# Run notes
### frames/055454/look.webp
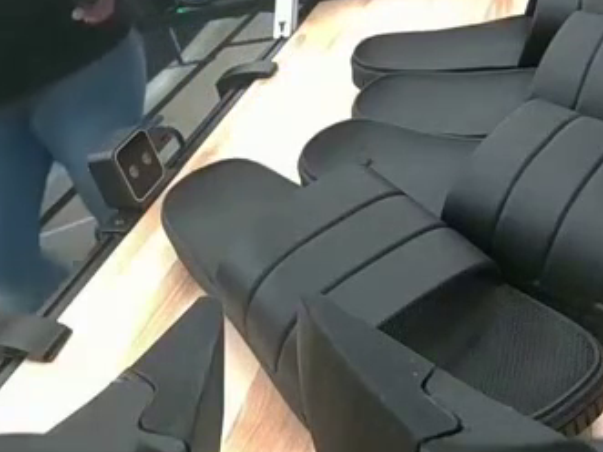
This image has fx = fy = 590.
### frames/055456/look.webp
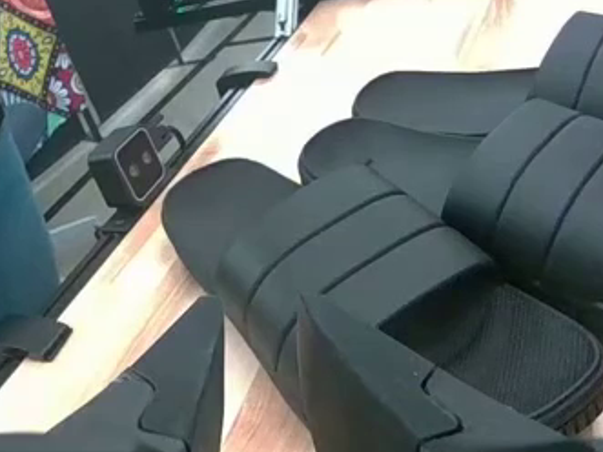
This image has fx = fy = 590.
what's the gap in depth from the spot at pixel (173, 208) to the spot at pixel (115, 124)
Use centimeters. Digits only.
237.9
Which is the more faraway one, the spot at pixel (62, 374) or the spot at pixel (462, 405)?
spot at pixel (62, 374)
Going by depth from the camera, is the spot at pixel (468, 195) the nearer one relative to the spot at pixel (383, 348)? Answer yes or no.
No.
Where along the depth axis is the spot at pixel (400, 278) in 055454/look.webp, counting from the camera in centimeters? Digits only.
23.6
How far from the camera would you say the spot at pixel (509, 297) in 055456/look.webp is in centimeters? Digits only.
25.6
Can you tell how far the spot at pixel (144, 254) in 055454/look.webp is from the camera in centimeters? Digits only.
37.6
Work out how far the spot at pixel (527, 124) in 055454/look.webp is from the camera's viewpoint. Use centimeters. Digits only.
28.2
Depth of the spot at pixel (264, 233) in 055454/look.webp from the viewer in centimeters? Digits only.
26.1
